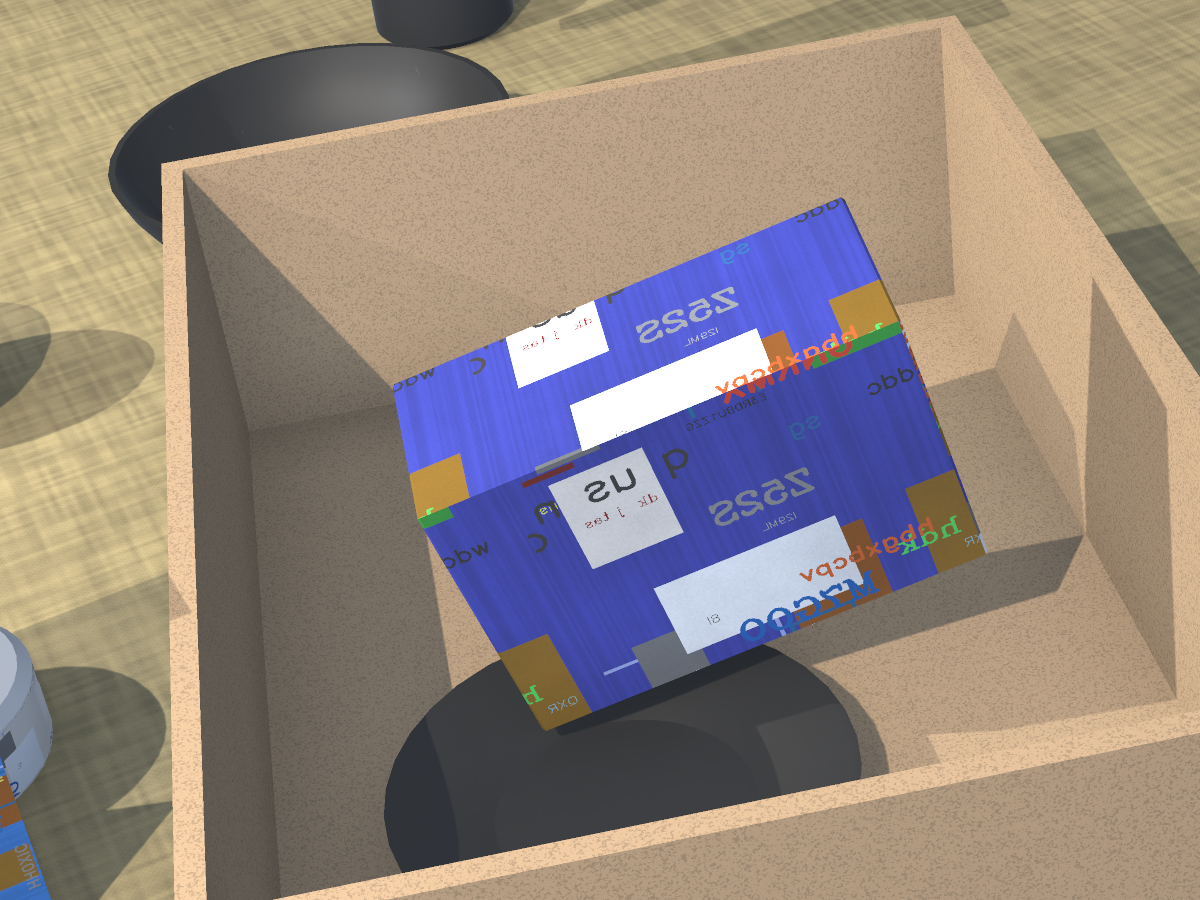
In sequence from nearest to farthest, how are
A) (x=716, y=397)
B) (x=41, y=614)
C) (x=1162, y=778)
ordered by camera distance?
(x=1162, y=778), (x=716, y=397), (x=41, y=614)

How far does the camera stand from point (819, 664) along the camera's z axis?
804 mm

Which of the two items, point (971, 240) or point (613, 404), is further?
point (971, 240)

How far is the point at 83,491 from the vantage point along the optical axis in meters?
0.947

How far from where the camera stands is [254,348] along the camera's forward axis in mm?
941

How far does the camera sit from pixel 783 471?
0.724m

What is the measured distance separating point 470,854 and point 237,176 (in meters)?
0.290

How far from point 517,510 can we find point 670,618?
69mm

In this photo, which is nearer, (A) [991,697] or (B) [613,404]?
(B) [613,404]

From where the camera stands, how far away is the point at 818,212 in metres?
0.743

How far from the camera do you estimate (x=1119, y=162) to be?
1.052 metres

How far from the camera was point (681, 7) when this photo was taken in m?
1.234

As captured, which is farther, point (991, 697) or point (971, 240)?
point (971, 240)

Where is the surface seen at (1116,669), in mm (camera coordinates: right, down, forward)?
(165, 70, 783)

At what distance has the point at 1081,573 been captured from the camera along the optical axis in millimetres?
825

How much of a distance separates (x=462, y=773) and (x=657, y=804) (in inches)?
2.46

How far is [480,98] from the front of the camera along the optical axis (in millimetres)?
1089

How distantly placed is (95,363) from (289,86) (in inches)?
7.16

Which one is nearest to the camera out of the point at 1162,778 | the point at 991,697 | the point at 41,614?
the point at 1162,778

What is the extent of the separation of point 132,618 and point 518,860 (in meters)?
0.333

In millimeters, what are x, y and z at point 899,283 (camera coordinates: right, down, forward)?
(118, -66, 970)

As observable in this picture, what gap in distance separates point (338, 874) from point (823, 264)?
0.779 feet

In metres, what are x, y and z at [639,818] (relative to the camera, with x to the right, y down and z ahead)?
(0.012, 0.113, 0.750)
